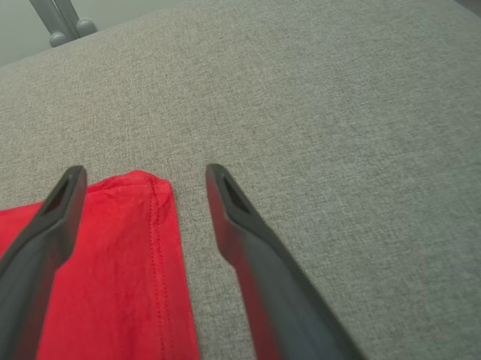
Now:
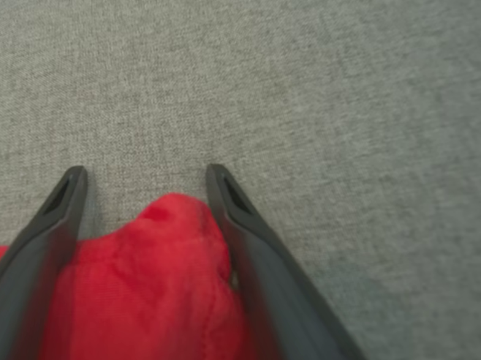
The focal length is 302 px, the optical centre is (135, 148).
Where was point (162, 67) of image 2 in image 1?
[136, 125]
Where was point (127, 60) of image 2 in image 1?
[120, 122]
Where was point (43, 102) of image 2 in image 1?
[80, 143]
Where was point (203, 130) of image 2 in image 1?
[154, 151]
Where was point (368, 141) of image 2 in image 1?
[221, 151]
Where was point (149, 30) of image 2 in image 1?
[131, 109]
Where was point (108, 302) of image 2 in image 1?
[111, 218]
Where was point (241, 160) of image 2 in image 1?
[169, 163]
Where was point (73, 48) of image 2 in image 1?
[94, 117]
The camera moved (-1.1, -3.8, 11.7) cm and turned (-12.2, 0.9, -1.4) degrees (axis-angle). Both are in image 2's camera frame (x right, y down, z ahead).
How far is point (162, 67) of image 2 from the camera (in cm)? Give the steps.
Match in image 1: (136, 125)
Lens distortion: small
Corrected for the turn = (136, 125) rotated by (12.2, -0.9, 1.4) degrees = (133, 58)
Disparity in x = 133 - 162 = -29 px
Pixels from centre = 133 - 135 = -2 px
Depth = (focal length * move right - pixels from centre * move ahead) / disparity = (302 * (-1.1) - (-2) * 11.7) / (-29) = (-332.2 - (-23.4)) / (-29) = -308.8 / (-29) = 10.6 cm
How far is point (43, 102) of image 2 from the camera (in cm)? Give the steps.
Match in image 1: (80, 143)
Lens distortion: small
Corrected for the turn = (80, 143) rotated by (12.2, -0.9, 1.4) degrees = (74, 76)
Disparity in x = 74 - 43 = 31 px
Pixels from centre = 74 - 135 = -61 px
Depth = (focal length * move right - pixels from centre * move ahead) / disparity = (302 * (-1.1) - (-61) * 11.7) / 31 = (-332.2 - (-713.7)) / 31 = 381.5 / 31 = 12.3 cm
